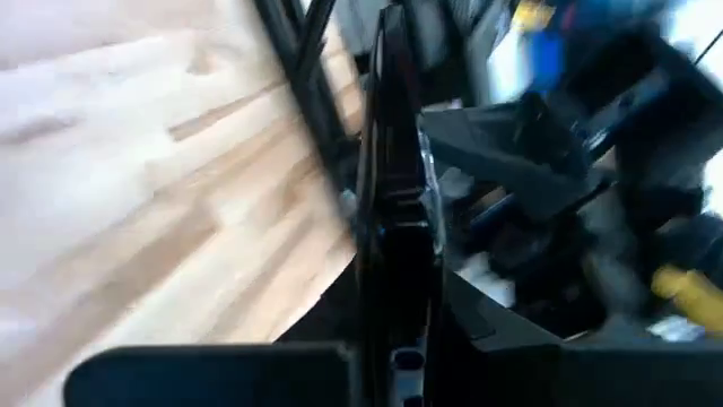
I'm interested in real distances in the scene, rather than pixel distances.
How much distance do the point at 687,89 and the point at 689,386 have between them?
17.8 centimetres

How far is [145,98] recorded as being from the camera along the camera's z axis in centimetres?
31.2

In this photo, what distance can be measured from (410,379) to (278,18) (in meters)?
0.469

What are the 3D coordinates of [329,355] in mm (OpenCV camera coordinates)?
(-3, 14, 34)

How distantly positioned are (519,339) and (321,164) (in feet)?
1.555

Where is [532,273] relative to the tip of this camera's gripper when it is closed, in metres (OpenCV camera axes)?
(0.082, 0.018, 0.088)

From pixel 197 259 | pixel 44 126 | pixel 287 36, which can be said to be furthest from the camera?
pixel 287 36

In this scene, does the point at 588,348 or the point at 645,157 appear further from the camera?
the point at 645,157

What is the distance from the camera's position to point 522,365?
0.042m

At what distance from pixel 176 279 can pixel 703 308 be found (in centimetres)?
34.9

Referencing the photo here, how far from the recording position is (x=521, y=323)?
6.4 centimetres

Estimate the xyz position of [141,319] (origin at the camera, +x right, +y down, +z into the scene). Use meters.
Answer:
(-0.174, 0.091, 0.290)

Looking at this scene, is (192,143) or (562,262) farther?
(192,143)

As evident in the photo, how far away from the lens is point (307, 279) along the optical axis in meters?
0.471

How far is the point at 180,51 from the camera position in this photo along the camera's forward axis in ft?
1.139

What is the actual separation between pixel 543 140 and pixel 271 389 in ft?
0.524

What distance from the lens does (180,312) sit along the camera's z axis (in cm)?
31.8

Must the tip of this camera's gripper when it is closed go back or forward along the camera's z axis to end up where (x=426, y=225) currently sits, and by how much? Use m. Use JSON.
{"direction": "back", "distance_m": 0.044}

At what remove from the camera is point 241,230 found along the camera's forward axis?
0.387 metres

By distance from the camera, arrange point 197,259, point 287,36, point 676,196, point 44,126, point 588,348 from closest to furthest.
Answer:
1. point 588,348
2. point 676,196
3. point 44,126
4. point 197,259
5. point 287,36

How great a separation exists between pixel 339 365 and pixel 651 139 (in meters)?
0.189

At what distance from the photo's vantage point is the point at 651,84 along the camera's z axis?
164 mm

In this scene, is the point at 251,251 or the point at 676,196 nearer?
the point at 676,196

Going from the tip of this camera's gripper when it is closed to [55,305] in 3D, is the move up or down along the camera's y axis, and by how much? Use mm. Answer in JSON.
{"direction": "down", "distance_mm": 49}

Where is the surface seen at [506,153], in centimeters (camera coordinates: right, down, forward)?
(6.3, -2.2, 15.7)

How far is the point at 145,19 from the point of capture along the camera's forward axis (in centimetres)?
32.1

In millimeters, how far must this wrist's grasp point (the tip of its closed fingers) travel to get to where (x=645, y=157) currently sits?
134
